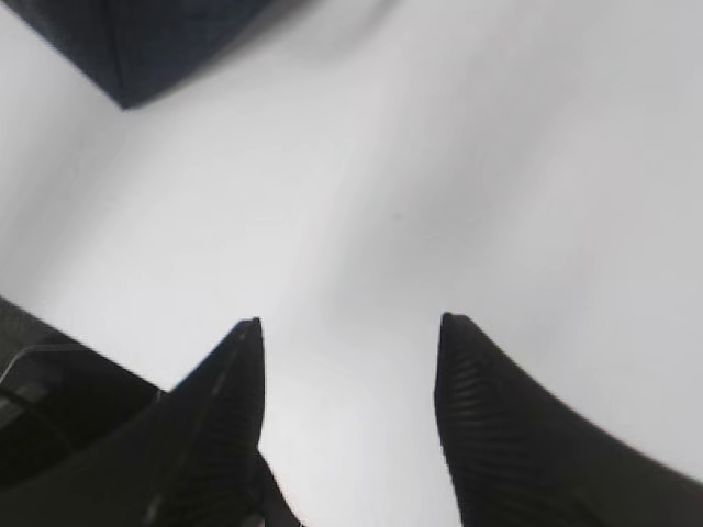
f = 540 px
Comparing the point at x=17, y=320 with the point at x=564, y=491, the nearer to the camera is the point at x=564, y=491.
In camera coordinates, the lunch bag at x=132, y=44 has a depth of 10.6in.
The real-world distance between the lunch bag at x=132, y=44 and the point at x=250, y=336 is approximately 8.7in.
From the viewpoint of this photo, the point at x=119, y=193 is 12.2in away.
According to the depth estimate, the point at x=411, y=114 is 12.4in from the camera.
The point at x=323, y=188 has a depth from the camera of 12.2in.
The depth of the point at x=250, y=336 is 4.2in.
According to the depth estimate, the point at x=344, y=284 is 11.8in from the camera.
